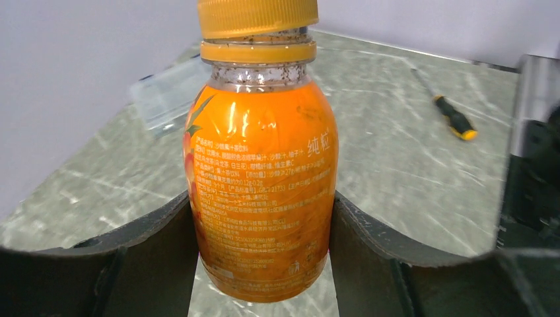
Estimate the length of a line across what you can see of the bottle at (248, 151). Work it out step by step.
Physical span ≈ 5.7 cm
Edge pixels: (183, 151), (337, 151)
Span in pixels = 337 - 183 = 154 px
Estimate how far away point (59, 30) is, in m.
0.467
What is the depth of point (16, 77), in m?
0.441
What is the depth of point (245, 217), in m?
0.100
